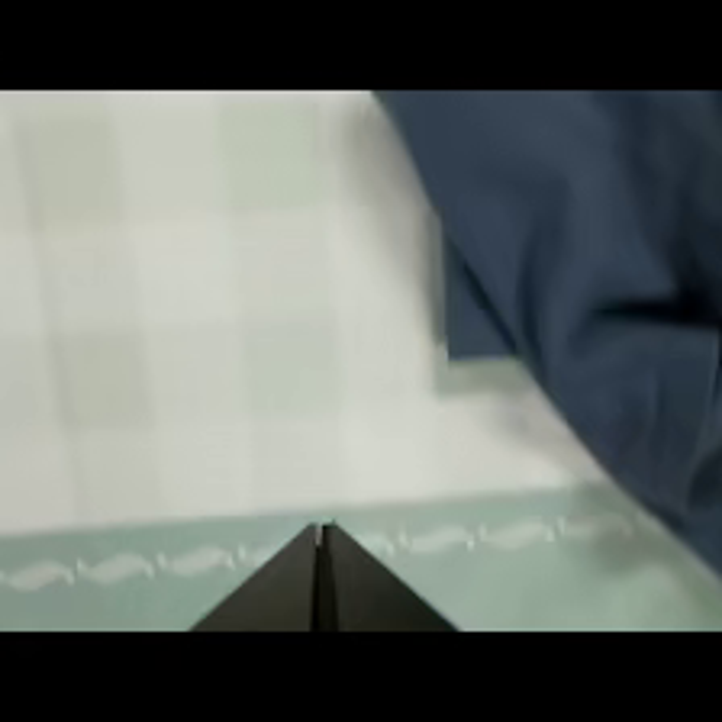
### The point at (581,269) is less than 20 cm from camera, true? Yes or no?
No

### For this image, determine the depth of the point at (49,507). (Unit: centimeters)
About 32.7 cm from the camera.

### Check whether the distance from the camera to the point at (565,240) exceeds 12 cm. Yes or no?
Yes

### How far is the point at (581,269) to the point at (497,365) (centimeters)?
I get 5.7 cm.

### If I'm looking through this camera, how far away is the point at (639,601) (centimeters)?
Looks like 34.5 cm.

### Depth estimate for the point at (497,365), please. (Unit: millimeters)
About 324 mm from the camera.

